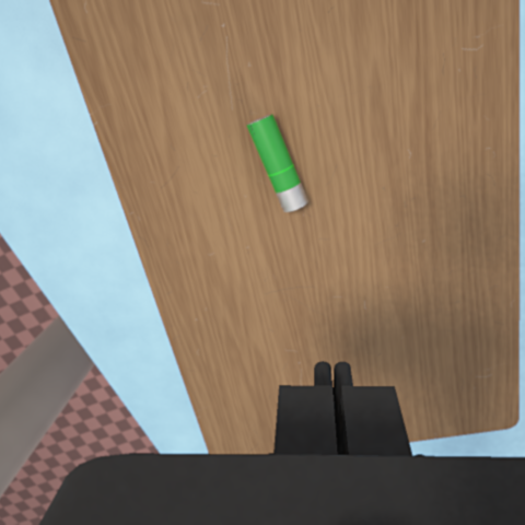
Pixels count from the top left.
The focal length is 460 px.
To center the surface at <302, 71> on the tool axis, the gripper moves twelve millimetres left and ninety-four millimetres up.
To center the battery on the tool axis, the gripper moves twenty-nine millimetres left and thirty-three millimetres up.
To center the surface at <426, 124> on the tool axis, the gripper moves eighty millimetres right and fifty-seven millimetres up.
